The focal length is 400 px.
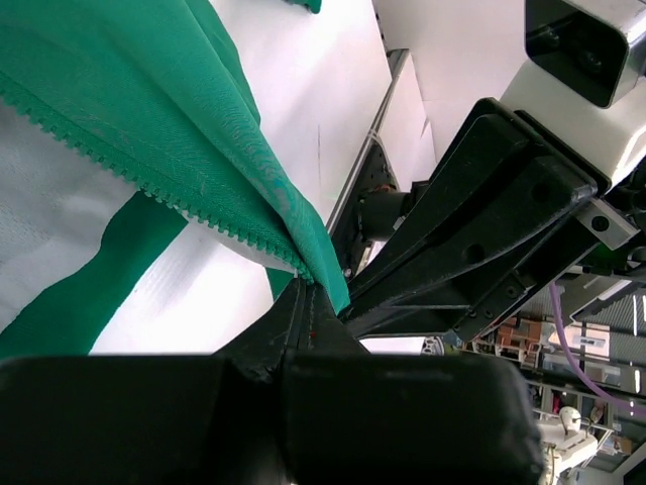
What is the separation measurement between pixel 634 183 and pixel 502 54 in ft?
1.539

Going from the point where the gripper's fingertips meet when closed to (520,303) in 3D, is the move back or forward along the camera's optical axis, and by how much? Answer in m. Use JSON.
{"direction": "forward", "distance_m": 0.040}

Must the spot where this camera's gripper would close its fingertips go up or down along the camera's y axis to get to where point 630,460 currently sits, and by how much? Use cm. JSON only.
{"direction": "down", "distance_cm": 182.0}

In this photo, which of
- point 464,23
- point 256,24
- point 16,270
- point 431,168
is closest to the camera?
point 16,270

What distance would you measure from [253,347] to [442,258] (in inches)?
4.17

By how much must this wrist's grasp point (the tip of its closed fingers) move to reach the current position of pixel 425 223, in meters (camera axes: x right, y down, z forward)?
(0.051, -0.026, 0.023)

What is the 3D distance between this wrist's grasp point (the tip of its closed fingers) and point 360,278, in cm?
3.6

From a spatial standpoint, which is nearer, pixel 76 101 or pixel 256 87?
pixel 76 101

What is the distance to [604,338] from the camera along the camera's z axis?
3.234 m

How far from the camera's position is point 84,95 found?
0.478 ft

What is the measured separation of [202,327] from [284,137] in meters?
0.183

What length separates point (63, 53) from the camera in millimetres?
146

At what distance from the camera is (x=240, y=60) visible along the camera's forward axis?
308 millimetres

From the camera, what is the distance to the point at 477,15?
0.545 m

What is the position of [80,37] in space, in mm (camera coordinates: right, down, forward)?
(-91, -78, 146)

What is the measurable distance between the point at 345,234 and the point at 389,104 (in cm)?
21.9

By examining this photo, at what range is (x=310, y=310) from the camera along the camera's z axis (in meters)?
0.111

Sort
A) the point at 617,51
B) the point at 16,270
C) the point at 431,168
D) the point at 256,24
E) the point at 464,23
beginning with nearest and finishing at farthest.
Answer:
the point at 617,51 < the point at 16,270 < the point at 256,24 < the point at 464,23 < the point at 431,168

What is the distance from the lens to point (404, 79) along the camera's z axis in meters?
0.608

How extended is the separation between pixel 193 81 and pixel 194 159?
0.096ft

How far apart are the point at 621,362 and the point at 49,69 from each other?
4036 millimetres

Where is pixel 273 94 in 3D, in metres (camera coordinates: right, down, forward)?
(-0.044, -0.133, 0.346)

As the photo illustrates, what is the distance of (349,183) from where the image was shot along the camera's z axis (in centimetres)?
48.2

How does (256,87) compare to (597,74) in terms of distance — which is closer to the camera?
(597,74)

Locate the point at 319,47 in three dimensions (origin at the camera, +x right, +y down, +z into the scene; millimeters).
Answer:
(-4, -203, 404)

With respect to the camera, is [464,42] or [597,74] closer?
[597,74]

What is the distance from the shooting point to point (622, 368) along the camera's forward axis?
314.1cm
